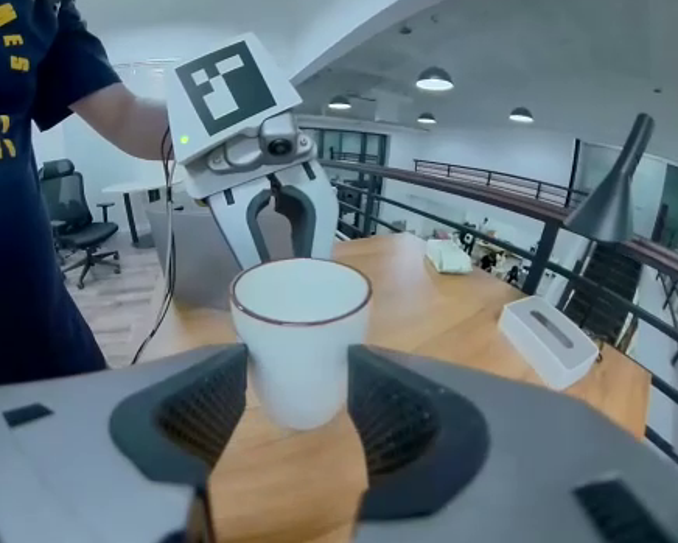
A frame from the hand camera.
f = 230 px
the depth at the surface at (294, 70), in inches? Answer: Roughly 96.2 inches
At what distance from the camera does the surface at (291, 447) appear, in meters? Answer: Roughly 0.286 meters
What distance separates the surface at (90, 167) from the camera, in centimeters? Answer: Roughly 187.4 centimeters
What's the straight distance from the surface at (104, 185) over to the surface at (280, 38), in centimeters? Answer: Roughly 331.8 centimeters
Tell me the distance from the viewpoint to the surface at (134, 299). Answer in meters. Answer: Roughly 1.462 meters
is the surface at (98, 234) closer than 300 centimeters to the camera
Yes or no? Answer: Yes
